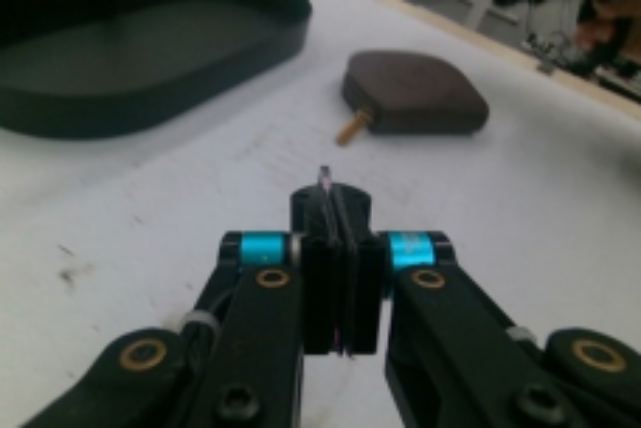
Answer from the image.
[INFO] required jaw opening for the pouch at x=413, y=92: 11.1 cm
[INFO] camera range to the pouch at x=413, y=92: 28.6 cm
